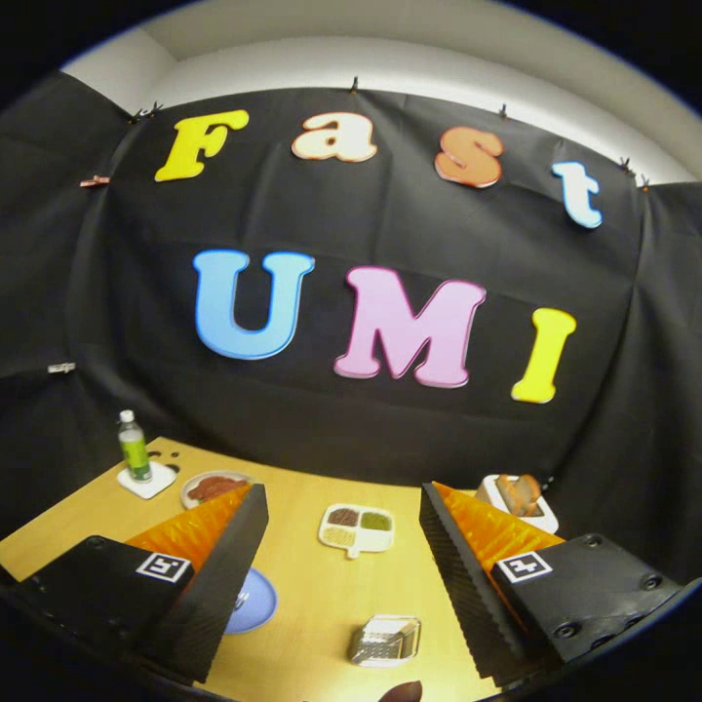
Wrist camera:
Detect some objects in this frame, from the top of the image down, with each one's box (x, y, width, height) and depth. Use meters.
colorful letter: [292, 112, 85, 50]; 0.652 m
colorful letter: [434, 126, 69, 62]; 0.653 m
colorful letter: [551, 162, 52, 66]; 0.640 m
colorful letter: [193, 250, 122, 110]; 0.753 m
colorful letter: [334, 266, 152, 122]; 0.765 m
colorful letter: [511, 308, 65, 96]; 0.759 m
green plastic bottle: [119, 410, 32, 73]; 0.587 m
white square coaster: [118, 461, 59, 38]; 0.665 m
brown food: [496, 474, 45, 43]; 0.482 m
brown food: [187, 476, 61, 26]; 0.645 m
white divided tray: [318, 503, 77, 56]; 0.558 m

